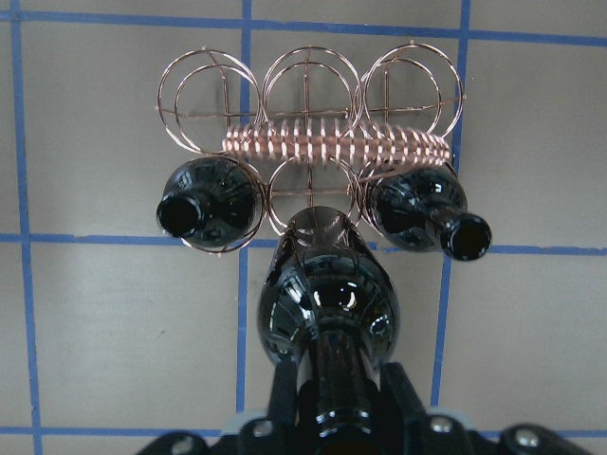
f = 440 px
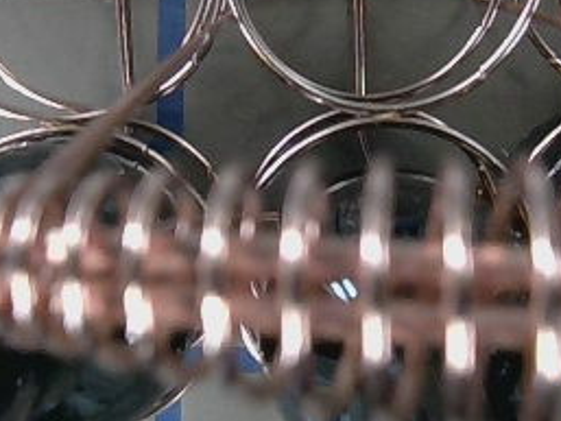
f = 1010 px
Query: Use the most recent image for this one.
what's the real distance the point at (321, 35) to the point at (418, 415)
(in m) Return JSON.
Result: {"answer_m": 0.231}
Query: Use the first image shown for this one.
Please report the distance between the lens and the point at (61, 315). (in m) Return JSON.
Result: {"answer_m": 0.501}
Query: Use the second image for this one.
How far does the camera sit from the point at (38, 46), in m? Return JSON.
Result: {"answer_m": 0.379}
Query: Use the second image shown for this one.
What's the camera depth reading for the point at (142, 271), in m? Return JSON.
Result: {"answer_m": 0.170}
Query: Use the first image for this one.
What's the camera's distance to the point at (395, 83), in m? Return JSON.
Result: {"answer_m": 0.475}
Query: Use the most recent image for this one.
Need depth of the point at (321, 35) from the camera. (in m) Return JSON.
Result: {"answer_m": 0.374}
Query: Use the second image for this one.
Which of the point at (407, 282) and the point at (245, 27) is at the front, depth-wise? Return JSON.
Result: {"answer": "point at (407, 282)"}
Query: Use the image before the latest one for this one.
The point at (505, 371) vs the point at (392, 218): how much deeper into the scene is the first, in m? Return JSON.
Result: {"answer_m": 0.193}
